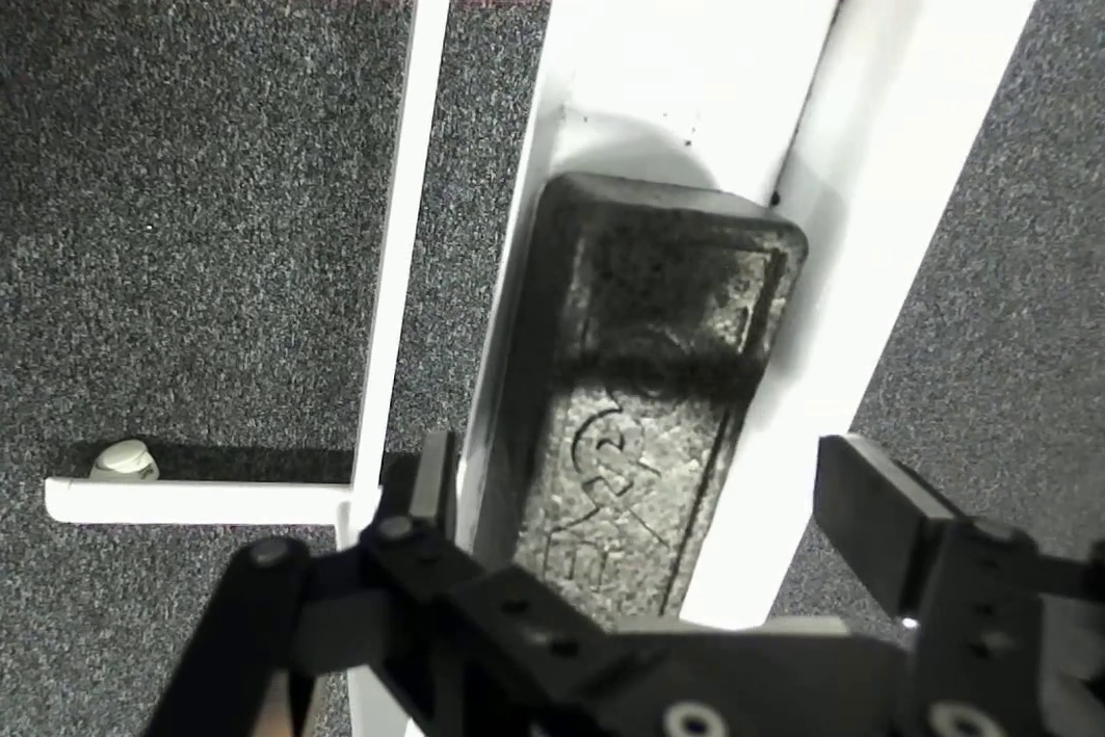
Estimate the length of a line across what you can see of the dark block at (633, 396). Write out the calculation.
Actual span ≈ 5.4 cm
Edge pixels: (510, 353), (737, 433)
Apparent span = √((737 - 510)² + (433 - 353)²) = 241 px
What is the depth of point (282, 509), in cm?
95.8
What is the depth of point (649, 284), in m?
0.14
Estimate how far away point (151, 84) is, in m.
0.80
